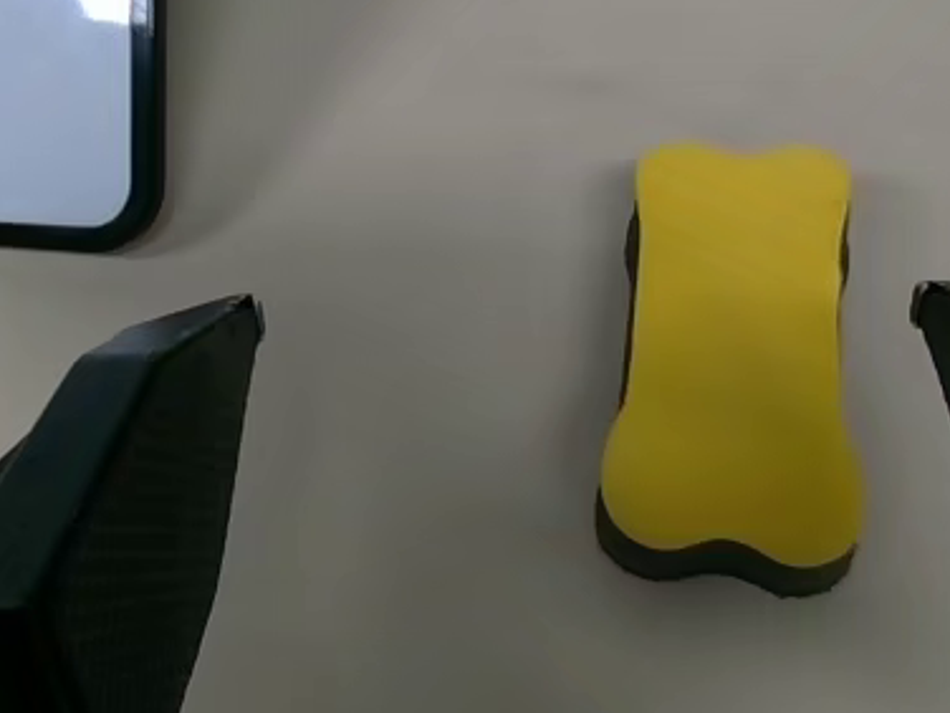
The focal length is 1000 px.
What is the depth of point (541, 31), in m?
0.201
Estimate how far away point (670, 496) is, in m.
0.143
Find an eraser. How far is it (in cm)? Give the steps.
Location: (739, 365)
Endpoints: (727, 574), (737, 151)
Size in pixels = sqrt((737 - 727)^2 + (574 - 151)^2) = 423 px
Physical size ≈ 6.7 cm
Distance from the camera = focal length * physical size / size in pixels = 1000 * 6.7 / 423 = 15.8 cm
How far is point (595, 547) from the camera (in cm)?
15.8
